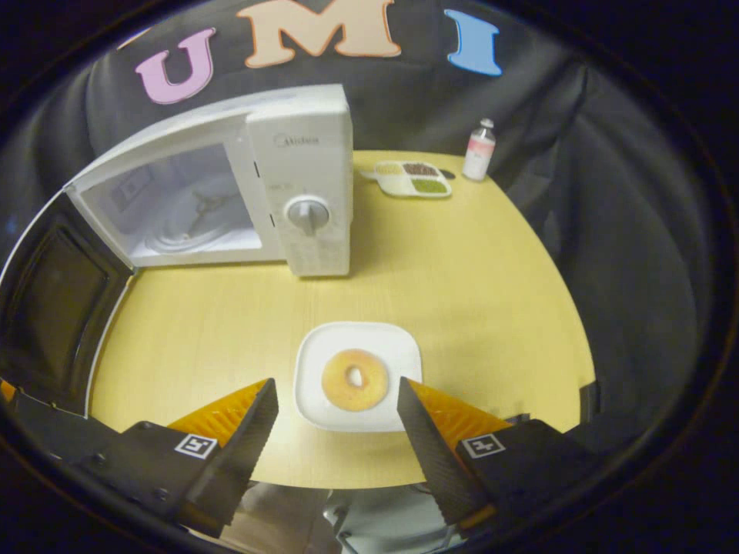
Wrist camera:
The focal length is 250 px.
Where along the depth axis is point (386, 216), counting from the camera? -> 42.3 centimeters
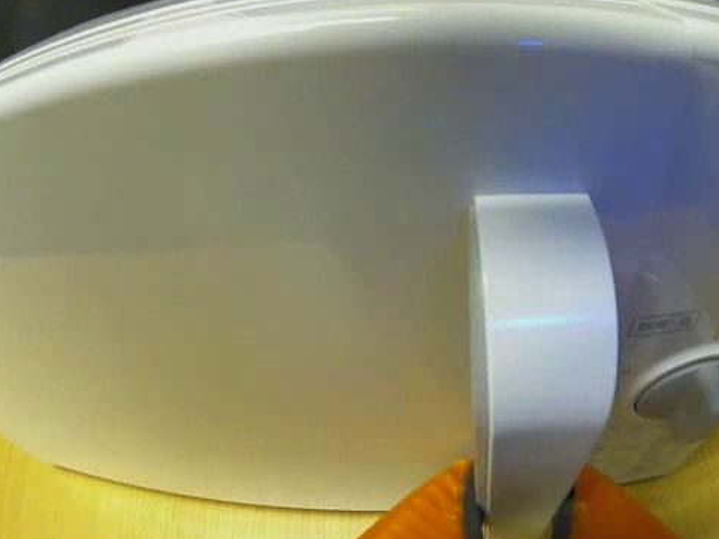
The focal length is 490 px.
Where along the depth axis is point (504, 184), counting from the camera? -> 7.1 centimeters
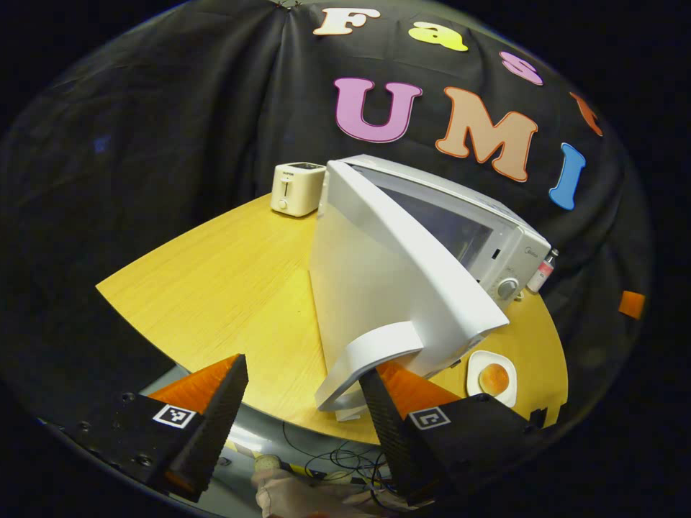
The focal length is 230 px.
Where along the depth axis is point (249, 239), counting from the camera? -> 51.9 centimeters
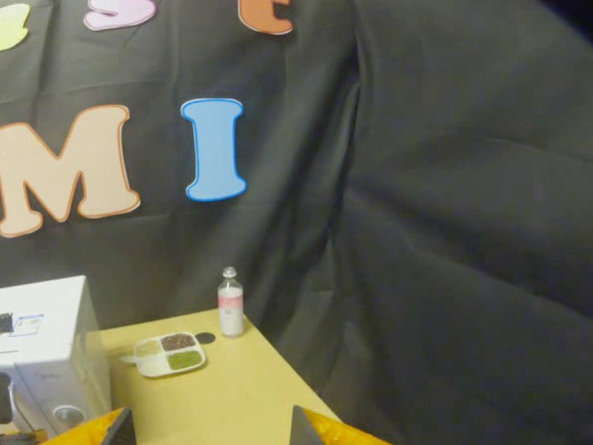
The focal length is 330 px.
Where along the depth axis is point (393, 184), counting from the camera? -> 82.6 centimeters
